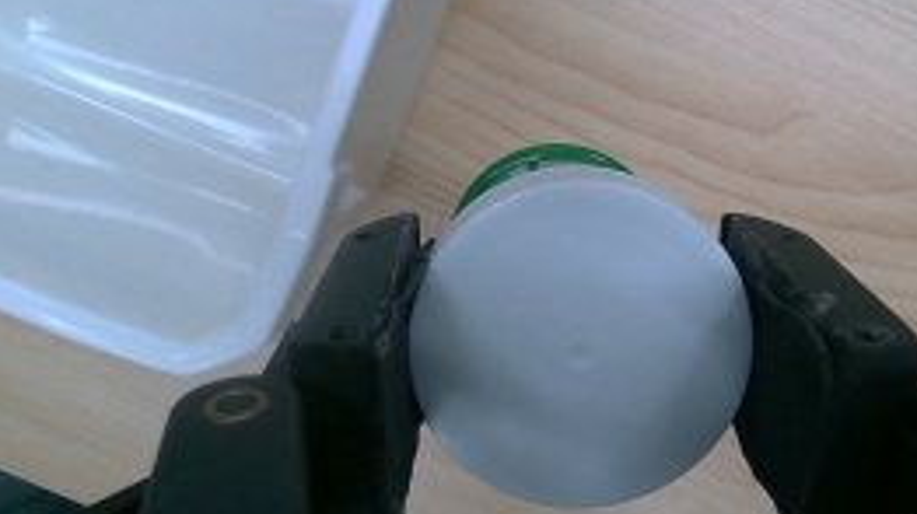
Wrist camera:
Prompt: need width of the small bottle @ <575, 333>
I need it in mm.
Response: 41

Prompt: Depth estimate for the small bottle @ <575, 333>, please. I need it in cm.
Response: 9.0

